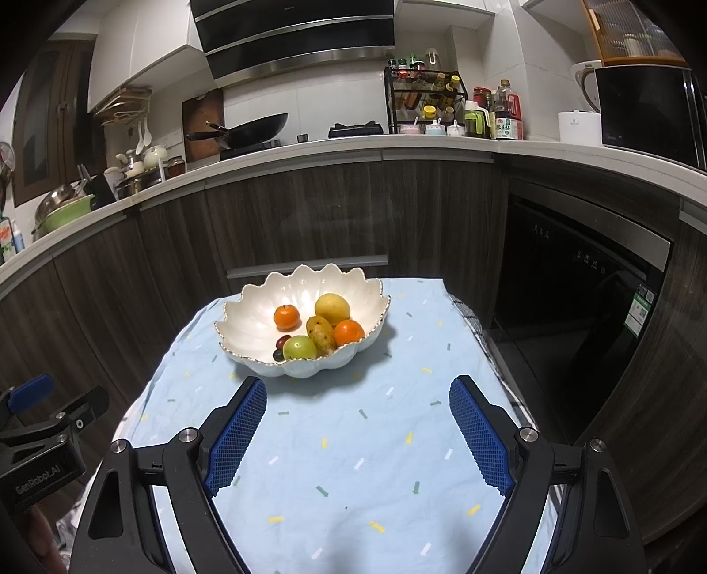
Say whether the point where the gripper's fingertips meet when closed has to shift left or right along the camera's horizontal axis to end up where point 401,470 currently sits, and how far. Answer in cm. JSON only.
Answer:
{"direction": "right", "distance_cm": 4.3}

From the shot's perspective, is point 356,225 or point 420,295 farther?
point 356,225

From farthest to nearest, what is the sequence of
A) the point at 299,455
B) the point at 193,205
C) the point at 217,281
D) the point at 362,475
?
the point at 217,281
the point at 193,205
the point at 299,455
the point at 362,475

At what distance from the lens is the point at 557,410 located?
1.790 ft

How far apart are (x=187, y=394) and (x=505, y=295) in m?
0.926

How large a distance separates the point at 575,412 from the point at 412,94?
1.265m

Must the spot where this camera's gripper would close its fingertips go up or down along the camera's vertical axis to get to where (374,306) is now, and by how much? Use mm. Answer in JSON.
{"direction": "up", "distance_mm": 34}

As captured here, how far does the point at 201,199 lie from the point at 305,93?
75.9cm

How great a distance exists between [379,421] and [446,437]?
81 mm

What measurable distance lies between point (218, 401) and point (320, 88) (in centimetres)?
135.0

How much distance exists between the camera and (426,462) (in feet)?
0.806

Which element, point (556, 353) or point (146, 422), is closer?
point (146, 422)

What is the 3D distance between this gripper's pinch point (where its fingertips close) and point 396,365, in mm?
263

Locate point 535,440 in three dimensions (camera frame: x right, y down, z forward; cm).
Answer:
(5.7, 4.3, 6.6)

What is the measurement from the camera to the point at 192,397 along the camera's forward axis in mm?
339

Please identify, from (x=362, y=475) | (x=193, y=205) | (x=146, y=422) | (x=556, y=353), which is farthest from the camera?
(x=193, y=205)

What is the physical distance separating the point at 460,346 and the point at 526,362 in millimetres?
512

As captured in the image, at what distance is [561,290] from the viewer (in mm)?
523

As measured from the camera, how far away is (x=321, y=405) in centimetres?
33.1

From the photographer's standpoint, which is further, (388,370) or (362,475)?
(388,370)

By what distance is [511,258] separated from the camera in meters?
0.766

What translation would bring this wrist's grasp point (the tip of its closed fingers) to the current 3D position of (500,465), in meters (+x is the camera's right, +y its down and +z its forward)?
(0.042, 0.012, -0.065)

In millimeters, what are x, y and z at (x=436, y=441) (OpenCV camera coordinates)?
(87, 152, 266)

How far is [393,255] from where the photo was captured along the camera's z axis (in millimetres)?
874

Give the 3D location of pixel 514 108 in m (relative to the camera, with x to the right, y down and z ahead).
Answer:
(0.516, -0.650, 0.615)

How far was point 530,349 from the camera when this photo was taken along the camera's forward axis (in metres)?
0.697

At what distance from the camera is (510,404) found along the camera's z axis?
0.283 m
